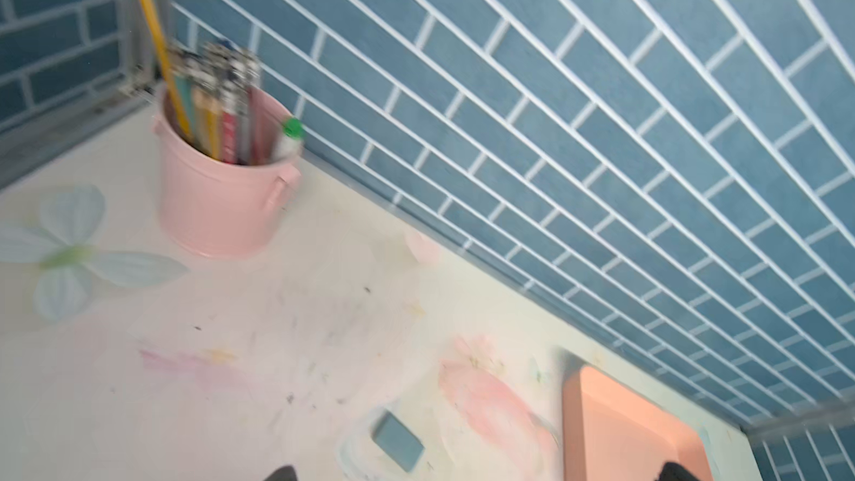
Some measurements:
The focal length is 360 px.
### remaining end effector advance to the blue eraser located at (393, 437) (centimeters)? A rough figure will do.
18 cm

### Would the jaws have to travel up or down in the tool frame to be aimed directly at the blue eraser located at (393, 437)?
Down

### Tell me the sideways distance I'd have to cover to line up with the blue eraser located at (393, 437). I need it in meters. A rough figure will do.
Left 0.08 m

